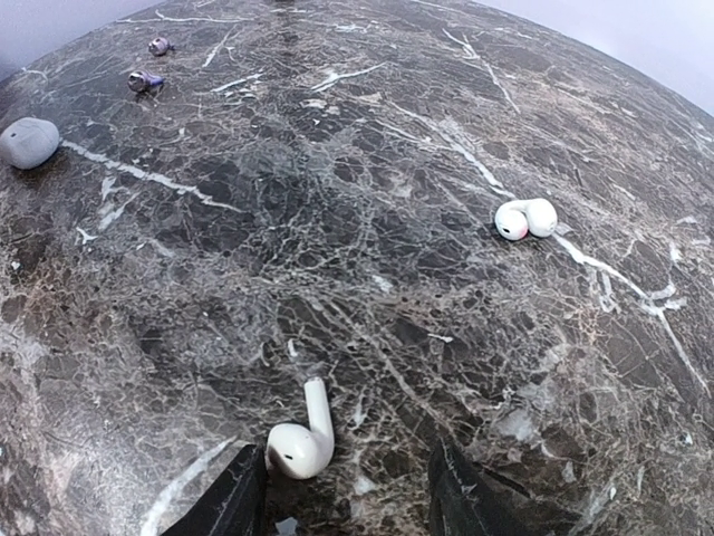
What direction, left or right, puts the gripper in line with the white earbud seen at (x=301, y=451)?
left
